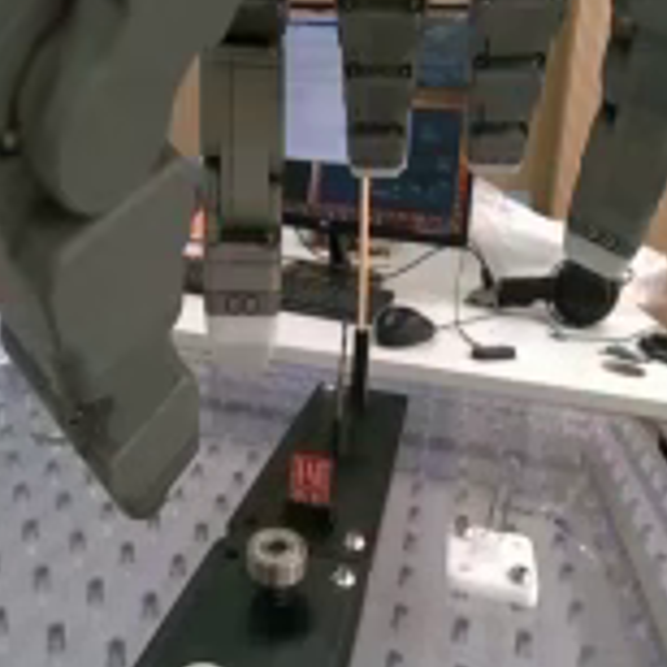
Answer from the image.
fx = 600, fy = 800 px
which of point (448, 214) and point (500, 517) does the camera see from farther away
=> Point (448, 214).
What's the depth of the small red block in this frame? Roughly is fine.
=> About 28 cm.
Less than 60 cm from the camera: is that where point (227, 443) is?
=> Yes.
